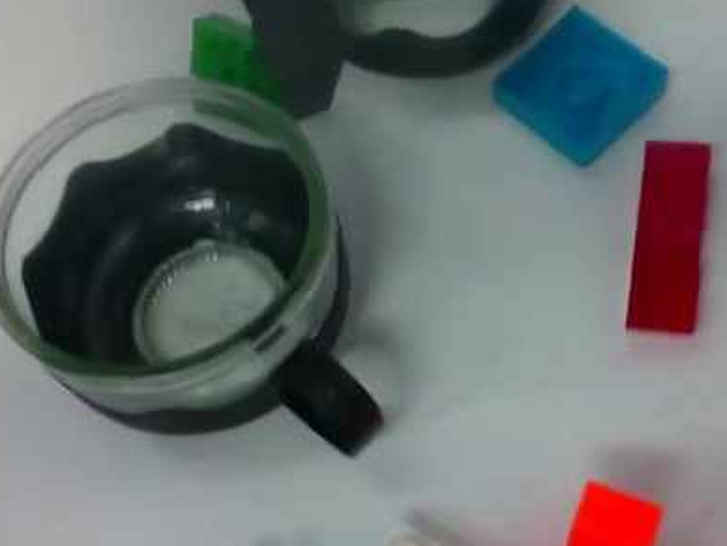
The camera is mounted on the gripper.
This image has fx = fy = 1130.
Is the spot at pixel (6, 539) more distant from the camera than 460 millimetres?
no

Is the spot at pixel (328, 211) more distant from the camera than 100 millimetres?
yes

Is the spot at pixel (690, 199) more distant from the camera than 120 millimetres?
yes

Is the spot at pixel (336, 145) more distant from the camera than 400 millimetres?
no

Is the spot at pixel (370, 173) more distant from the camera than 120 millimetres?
yes

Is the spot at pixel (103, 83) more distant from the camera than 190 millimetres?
yes

